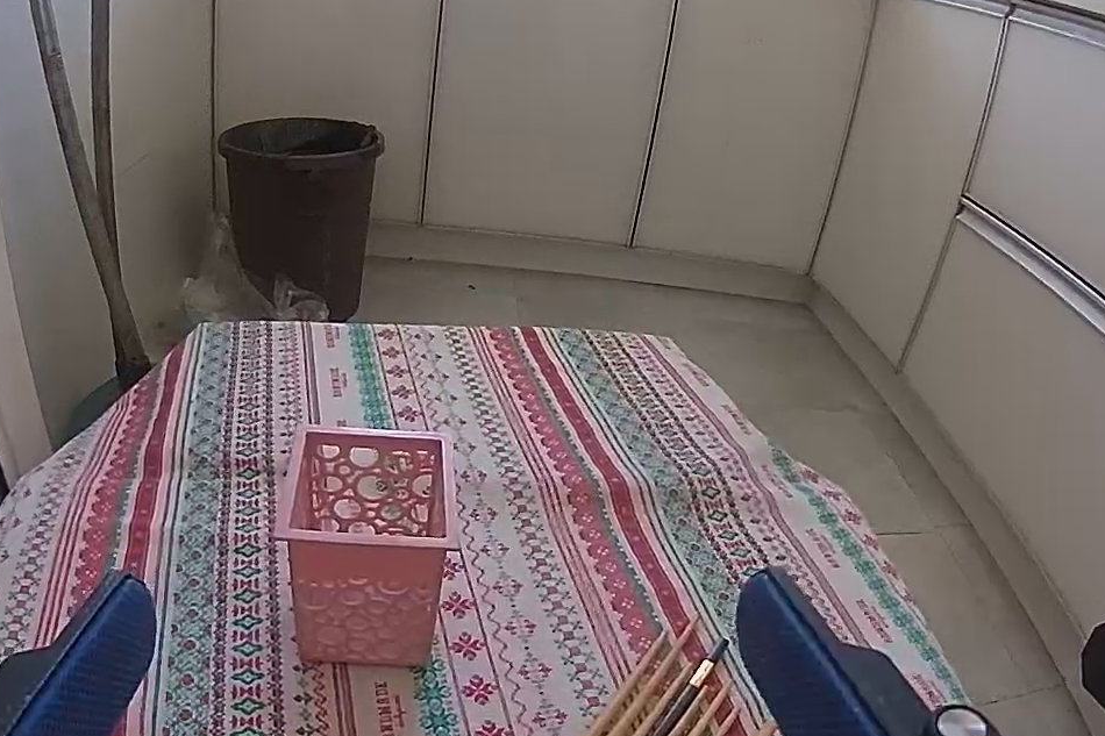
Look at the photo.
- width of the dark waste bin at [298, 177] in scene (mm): 216
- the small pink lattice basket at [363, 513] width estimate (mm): 68
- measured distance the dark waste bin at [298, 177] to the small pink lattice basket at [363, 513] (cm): 72
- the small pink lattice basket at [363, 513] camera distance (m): 0.36
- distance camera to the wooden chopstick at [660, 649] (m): 0.37
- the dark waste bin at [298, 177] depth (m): 0.97
